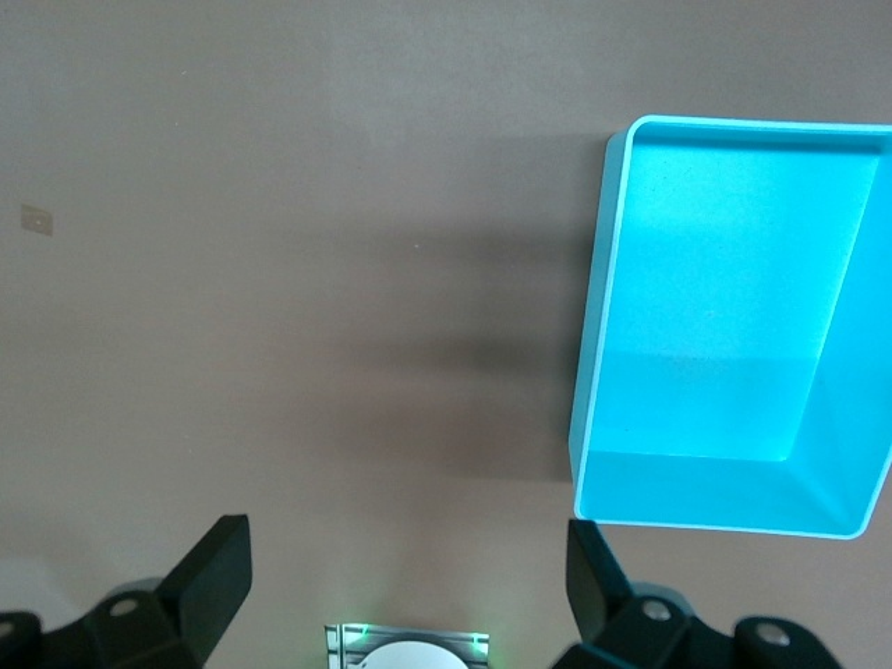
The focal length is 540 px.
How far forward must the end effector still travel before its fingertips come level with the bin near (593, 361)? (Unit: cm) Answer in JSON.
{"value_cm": 25.6}
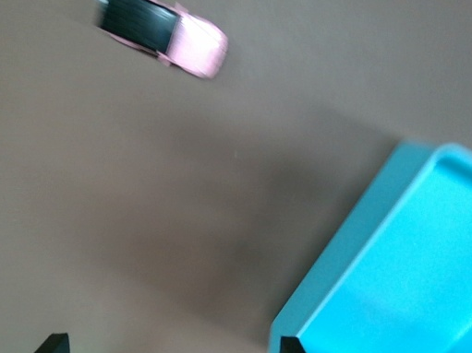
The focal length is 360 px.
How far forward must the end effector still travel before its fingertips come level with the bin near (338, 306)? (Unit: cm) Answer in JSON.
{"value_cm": 30.5}
